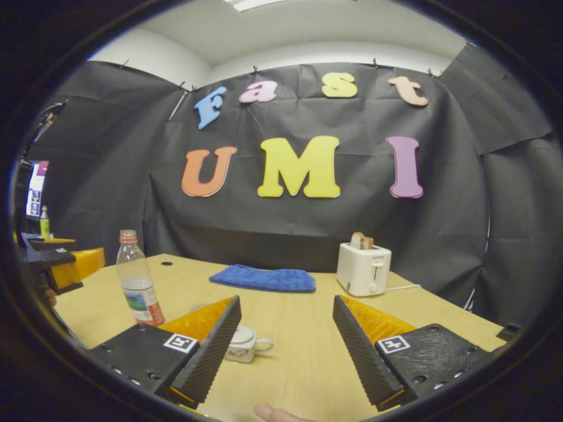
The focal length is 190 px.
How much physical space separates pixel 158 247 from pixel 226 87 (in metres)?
1.296

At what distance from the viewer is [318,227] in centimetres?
75.5

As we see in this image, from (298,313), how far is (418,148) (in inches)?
33.96

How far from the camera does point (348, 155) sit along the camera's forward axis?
75.4 centimetres

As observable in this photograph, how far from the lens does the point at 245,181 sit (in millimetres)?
867

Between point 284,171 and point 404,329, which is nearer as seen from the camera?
point 404,329

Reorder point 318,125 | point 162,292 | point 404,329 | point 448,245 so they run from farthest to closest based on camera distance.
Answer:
point 318,125, point 448,245, point 162,292, point 404,329

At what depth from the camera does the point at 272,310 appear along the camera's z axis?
41.9cm

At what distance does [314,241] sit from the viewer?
757mm

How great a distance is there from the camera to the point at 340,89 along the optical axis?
810 millimetres

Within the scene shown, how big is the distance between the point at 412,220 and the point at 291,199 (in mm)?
537

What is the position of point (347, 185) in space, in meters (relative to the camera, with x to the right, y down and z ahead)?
(0.275, -0.123, 0.745)

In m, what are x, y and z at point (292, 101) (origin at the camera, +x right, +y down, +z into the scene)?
(0.056, -0.703, 0.886)

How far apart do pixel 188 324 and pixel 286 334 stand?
0.310 metres

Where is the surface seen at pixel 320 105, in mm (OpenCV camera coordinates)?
(198, -636, 835)

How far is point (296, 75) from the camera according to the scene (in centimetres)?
90.6

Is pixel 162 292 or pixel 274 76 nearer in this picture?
pixel 162 292

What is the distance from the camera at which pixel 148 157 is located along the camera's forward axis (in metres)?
0.901

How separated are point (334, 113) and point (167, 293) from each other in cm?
109.5

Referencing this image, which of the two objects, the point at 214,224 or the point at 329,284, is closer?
the point at 329,284

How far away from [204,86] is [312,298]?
1.691 meters

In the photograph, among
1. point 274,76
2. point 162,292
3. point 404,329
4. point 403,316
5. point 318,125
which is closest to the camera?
point 404,329

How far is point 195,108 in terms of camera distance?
3.489ft
